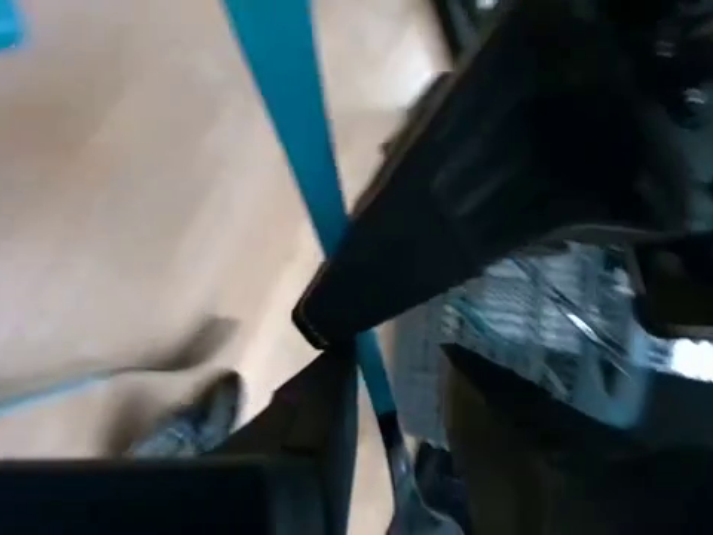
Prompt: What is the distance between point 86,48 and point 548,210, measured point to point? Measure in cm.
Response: About 19.5 cm.

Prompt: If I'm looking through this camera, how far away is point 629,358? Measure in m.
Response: I'd say 0.423 m.

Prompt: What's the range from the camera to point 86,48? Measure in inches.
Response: Point 86,48 sits about 7.8 in away.

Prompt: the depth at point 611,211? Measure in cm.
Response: It's about 10.3 cm away.

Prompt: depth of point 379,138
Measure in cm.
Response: That's 41.1 cm.

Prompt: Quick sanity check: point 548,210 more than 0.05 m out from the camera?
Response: Yes.

